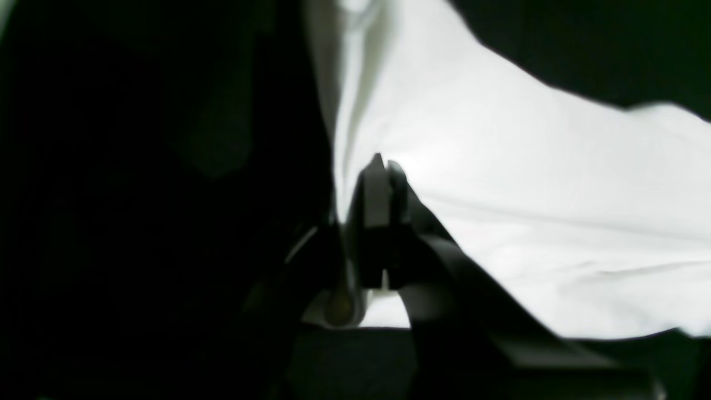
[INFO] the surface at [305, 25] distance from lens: 14.4 cm
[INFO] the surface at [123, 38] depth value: 12.5 cm
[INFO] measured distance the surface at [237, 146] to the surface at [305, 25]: 6.7 cm
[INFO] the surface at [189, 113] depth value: 13.4 cm
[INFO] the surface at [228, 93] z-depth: 14.0 cm
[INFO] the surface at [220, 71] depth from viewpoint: 13.8 cm
